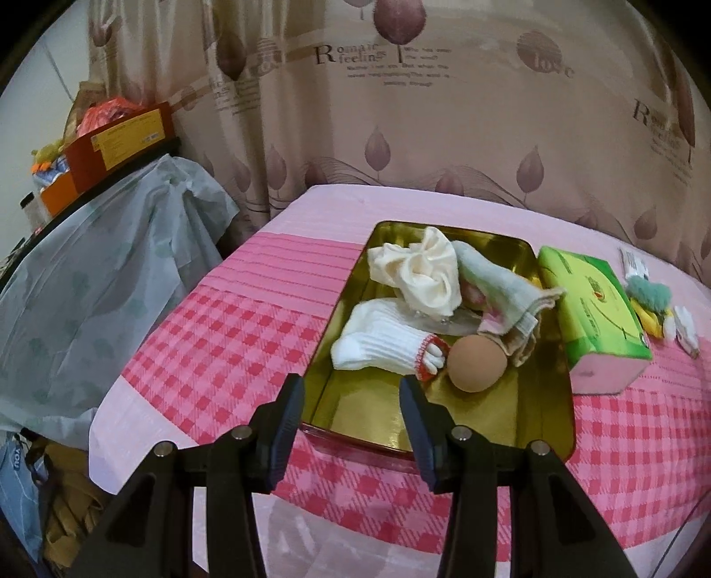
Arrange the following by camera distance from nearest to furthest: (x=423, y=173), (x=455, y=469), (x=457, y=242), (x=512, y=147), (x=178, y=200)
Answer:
(x=455, y=469)
(x=457, y=242)
(x=512, y=147)
(x=423, y=173)
(x=178, y=200)

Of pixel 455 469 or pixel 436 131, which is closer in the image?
pixel 455 469

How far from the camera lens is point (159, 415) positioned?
7.62 inches

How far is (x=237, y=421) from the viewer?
192mm

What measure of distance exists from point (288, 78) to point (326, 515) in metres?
0.617

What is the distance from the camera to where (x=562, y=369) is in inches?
5.62

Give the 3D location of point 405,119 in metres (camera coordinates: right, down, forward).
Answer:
(0.095, -0.324, 0.390)

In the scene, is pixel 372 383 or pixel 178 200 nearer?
pixel 372 383

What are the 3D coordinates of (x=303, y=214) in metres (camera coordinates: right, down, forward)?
(-0.080, -0.154, 0.441)

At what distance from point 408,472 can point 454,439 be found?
0.108 meters

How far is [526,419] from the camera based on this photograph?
0.162 metres

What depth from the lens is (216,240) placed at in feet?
2.660

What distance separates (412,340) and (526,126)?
0.421 metres

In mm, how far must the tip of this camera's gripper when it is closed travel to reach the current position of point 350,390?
78

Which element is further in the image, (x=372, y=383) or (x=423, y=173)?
(x=423, y=173)

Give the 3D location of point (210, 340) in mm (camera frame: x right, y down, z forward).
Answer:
(-146, 37, 256)

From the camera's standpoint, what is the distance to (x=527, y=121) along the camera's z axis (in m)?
0.297

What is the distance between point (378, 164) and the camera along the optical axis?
0.475m

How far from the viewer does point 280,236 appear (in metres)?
0.394

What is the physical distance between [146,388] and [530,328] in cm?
34.2

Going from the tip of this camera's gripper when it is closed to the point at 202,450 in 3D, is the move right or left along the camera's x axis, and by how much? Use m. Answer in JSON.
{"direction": "left", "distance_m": 0.048}

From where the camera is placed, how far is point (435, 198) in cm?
43.9

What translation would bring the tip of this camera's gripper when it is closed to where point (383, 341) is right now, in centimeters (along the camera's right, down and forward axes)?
(2.3, -1.0, 5.5)

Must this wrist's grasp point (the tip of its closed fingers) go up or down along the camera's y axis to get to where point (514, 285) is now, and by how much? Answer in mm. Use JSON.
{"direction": "up", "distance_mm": 49}

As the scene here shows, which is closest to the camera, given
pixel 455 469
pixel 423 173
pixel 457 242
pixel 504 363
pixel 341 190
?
pixel 455 469

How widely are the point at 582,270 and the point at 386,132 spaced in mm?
398

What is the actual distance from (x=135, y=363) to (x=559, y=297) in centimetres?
43.0
